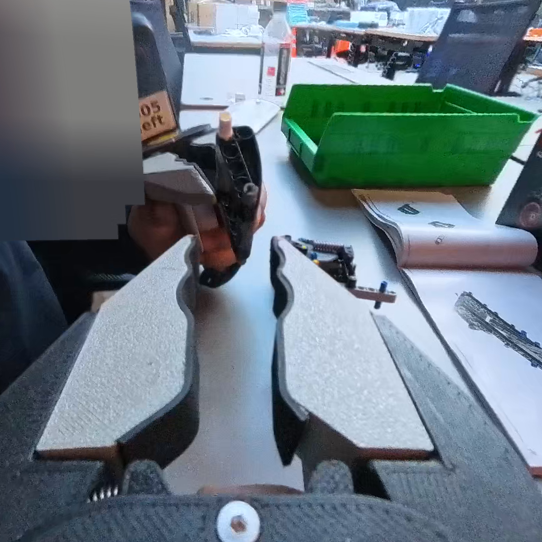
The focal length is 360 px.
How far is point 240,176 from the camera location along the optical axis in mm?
142

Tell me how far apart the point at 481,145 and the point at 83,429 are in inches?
23.11

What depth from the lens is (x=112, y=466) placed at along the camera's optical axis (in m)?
0.060

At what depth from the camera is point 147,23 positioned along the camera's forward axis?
0.793 ft

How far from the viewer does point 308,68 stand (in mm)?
1584

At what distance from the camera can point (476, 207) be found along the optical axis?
1.668 ft

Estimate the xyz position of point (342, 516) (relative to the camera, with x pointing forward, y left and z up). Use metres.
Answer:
(0.052, -0.010, -0.034)

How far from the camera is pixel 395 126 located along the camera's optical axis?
1.571ft

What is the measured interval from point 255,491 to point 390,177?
17.95 inches

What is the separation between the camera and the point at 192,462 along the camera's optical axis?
0.650ft

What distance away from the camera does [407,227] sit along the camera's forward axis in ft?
1.235

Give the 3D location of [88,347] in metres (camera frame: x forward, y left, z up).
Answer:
(0.079, 0.042, -0.017)

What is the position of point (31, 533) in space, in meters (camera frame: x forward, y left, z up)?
(0.046, 0.033, -0.035)

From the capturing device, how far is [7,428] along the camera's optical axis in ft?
0.200

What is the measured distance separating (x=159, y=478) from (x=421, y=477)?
42mm
